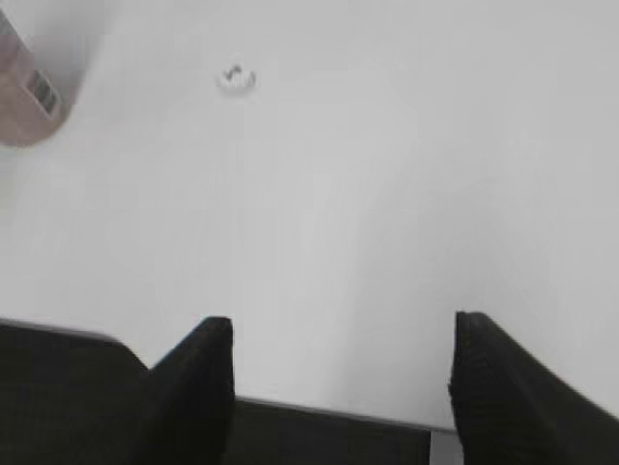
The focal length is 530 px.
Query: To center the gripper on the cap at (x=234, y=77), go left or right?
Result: left
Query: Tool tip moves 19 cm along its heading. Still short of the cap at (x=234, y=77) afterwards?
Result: Yes.
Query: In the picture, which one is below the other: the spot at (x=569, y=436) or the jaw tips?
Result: The spot at (x=569, y=436).
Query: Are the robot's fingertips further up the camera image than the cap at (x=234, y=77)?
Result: No.
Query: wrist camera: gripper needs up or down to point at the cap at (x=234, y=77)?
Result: up
